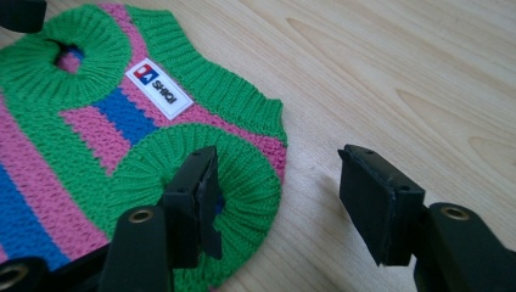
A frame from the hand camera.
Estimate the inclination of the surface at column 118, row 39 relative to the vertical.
83 deg

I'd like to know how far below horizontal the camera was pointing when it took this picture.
65 deg

